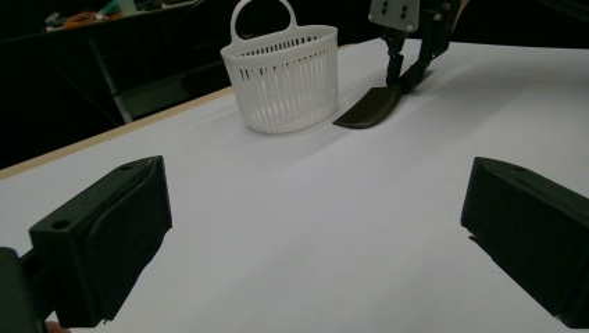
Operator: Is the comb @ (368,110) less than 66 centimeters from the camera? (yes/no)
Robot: Yes
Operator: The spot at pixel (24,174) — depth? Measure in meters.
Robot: 0.360 meters
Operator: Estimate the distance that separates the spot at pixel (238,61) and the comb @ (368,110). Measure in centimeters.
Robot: 16.2 centimeters
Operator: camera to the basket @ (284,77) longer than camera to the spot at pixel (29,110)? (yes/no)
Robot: No
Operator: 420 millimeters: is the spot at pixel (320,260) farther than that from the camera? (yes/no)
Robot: No
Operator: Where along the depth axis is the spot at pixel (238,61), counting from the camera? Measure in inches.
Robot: 12.4 inches
